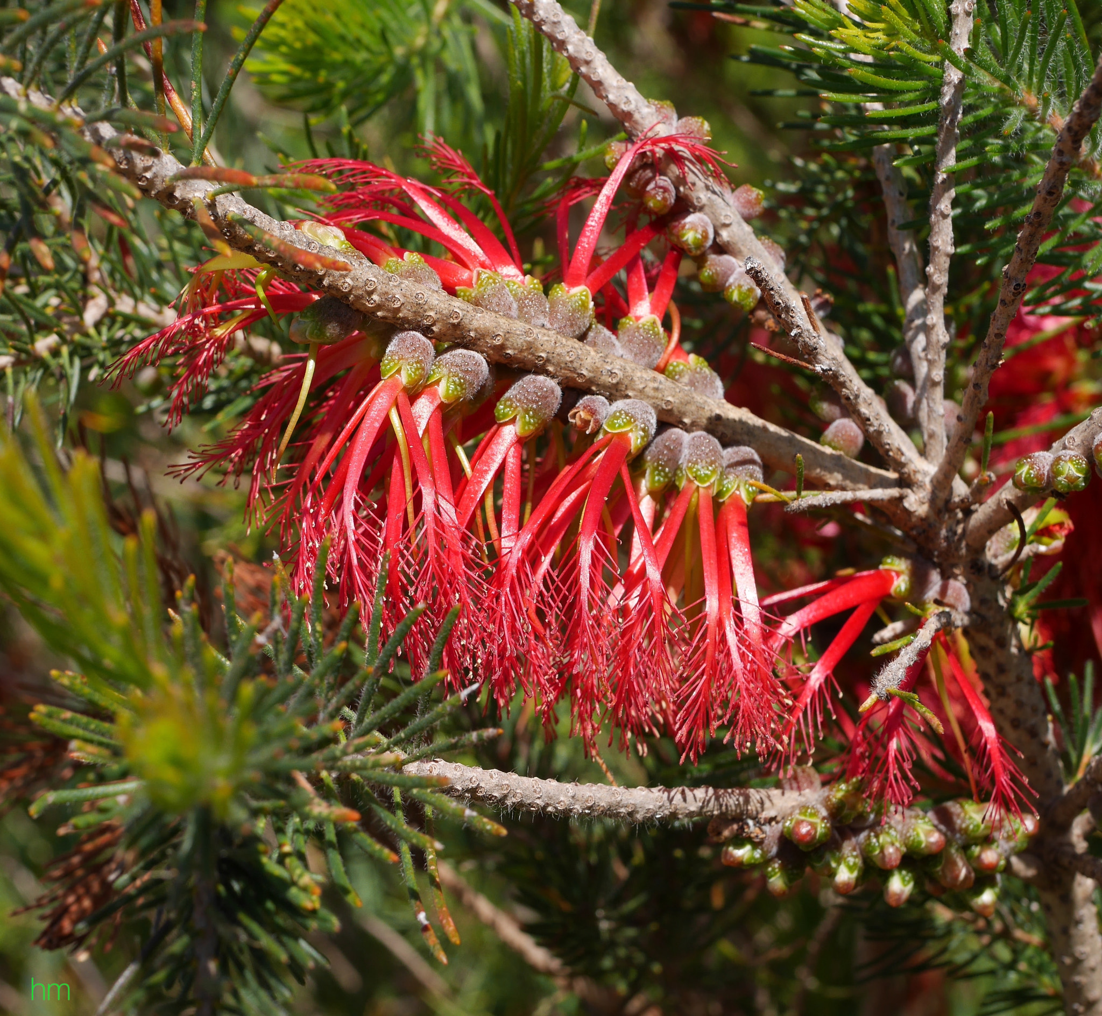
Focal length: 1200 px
<question>From this vantage point, how far off is the green bud cap @ (325, 322)?</question>
<answer>Depth: 11.4cm.</answer>
<question>Judging from the image, how far is the yellow stamen filament @ (301, 400) from the red flower spike @ (989, 748)?</question>
<answer>~7.7cm</answer>
<question>Say the depth of the red bottlebrush flower @ (814, 613).</question>
<answer>12.5cm or so.</answer>
<question>Along the viewing direction, how far away is the red flower spike @ (989, 748)?</question>
<answer>Roughly 12.3cm.</answer>
<question>In this picture, how far from the camera is the yellow stamen filament @ (301, 400)?</question>
<answer>I'd say 11.5cm.</answer>
